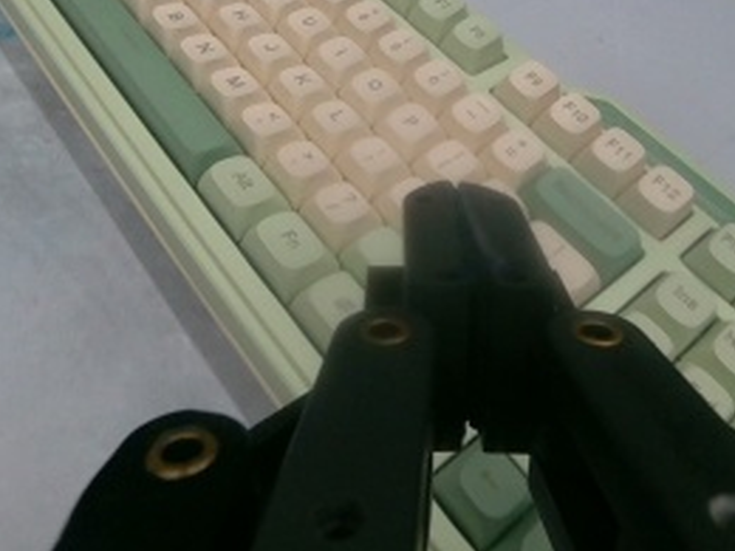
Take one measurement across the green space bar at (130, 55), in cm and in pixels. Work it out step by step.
Real size ≈ 1.7 cm
Opposite edges: (109, 72), (152, 39)
Apparent size = √((152 - 109)² + (72 - 39)²) = 54 px
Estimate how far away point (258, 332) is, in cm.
15.3
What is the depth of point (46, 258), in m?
0.175
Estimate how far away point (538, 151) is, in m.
0.191
